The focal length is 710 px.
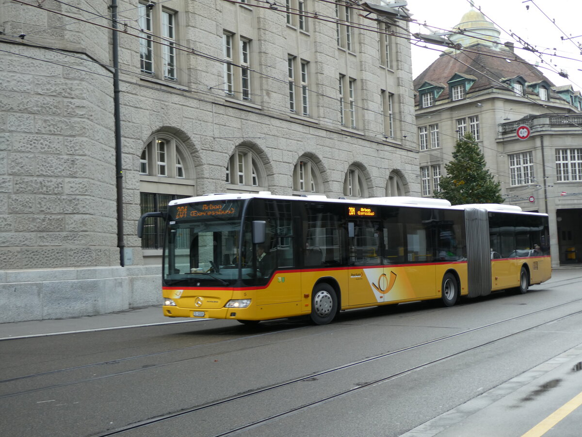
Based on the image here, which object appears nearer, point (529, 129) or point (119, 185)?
point (119, 185)

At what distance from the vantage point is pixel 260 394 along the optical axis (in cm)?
753

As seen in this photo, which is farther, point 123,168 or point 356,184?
point 356,184

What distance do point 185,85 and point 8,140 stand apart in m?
7.49

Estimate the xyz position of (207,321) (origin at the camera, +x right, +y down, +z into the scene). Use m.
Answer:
(-2.05, 2.54, 17.41)

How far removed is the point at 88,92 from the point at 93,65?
2.98 feet

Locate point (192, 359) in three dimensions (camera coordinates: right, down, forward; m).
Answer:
(-1.42, 2.02, 10.17)

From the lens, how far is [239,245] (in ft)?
43.1

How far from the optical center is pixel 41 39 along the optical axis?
58.6 ft

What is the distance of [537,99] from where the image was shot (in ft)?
197

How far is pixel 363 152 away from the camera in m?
32.5

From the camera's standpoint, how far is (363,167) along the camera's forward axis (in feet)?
107

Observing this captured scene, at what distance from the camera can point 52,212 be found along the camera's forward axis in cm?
1770

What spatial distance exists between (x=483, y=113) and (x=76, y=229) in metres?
46.1

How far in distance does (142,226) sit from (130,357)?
13.9ft

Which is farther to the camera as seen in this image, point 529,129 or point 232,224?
point 529,129

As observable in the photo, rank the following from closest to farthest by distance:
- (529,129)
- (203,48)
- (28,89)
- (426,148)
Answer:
(28,89) < (203,48) < (529,129) < (426,148)

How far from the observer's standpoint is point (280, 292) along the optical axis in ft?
45.0

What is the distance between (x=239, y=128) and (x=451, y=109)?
129ft

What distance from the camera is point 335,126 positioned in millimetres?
30609

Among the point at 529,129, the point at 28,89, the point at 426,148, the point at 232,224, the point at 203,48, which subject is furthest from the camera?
the point at 426,148

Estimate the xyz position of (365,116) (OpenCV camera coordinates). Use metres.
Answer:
(3.47, -4.76, 32.94)

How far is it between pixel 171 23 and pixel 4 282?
10712 millimetres
